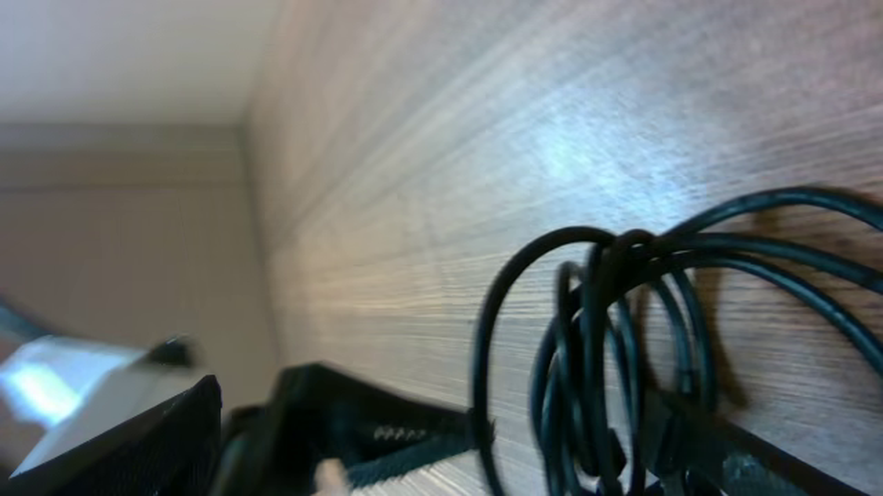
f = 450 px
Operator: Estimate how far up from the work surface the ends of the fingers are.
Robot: ~0.126 m.
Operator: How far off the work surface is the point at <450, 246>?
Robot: ~0.000 m.
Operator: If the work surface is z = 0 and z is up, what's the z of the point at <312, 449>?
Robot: ~0.129 m.
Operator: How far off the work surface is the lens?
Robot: ~0.171 m.
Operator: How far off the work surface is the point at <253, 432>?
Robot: ~0.151 m.
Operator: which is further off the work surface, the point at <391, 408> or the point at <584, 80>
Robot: The point at <391, 408>.
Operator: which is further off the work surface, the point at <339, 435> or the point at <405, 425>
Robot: The point at <339, 435>.
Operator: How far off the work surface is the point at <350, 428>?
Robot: ~0.116 m.
